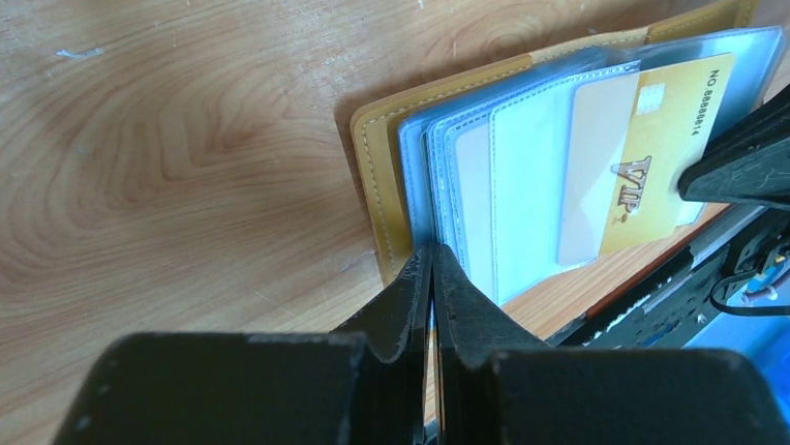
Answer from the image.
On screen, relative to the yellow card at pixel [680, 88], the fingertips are lower.
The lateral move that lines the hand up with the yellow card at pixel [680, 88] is 80 mm to the right.
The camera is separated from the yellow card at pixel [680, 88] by 142 mm.
